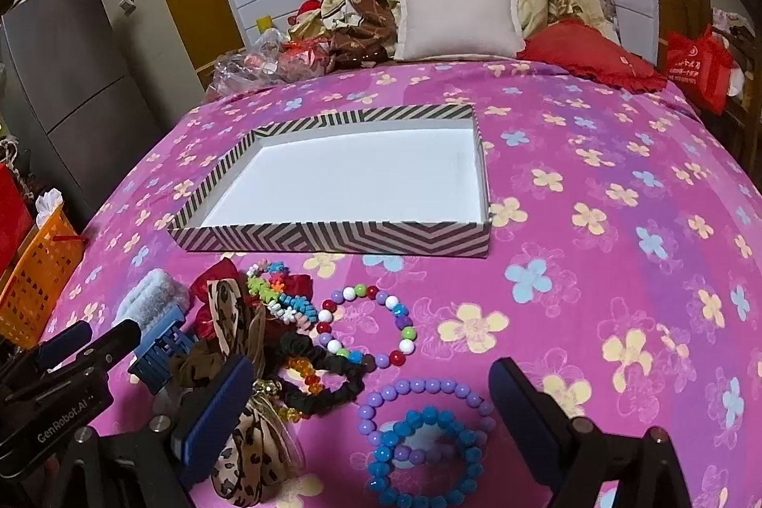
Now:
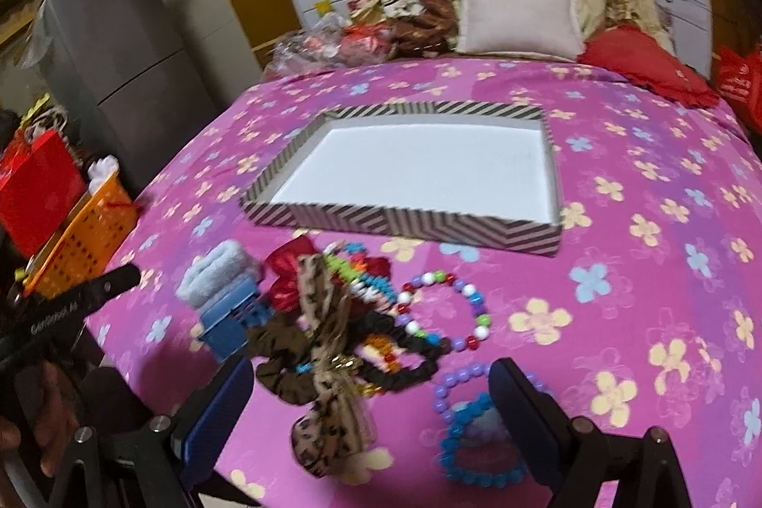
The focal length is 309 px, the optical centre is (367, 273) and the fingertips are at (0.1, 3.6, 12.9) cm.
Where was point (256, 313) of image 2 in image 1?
[182, 342]
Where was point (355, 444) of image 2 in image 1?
[282, 472]
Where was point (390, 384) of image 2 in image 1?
[309, 408]
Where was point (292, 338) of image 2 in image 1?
[210, 366]
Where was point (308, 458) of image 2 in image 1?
[228, 488]
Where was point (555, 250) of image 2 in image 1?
[485, 250]
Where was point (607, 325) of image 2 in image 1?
[550, 324]
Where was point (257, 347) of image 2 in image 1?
[178, 378]
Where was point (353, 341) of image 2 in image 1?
[273, 365]
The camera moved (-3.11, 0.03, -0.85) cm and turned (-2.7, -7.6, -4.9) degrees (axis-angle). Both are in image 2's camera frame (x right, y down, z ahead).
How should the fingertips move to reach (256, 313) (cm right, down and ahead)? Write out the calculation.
Match in image 1: (182, 342)
Lens distortion: too large to triangulate
Depth ≈ 22.5 cm
Right of the camera ≈ -8.6 cm
Down from the camera ≈ 3.1 cm
From the fingertips = (right, down, depth) - fingertips = (-8.6, 3.1, 22.5) - (0.1, 3.6, 12.9) = (-8.7, -0.5, 9.6) cm
If I closed now, would that point be between the fingertips? no
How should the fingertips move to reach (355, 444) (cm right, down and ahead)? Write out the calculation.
Match in image 1: (282, 472)
Lens distortion: too large to triangulate
Depth ≈ 16.3 cm
Right of the camera ≈ -0.7 cm
Down from the camera ≈ 10.2 cm
From the fingertips = (right, down, depth) - fingertips = (-0.7, 10.2, 16.3) - (0.1, 3.6, 12.9) = (-0.8, 6.6, 3.4) cm
If I closed now, would that point be between the fingertips? no
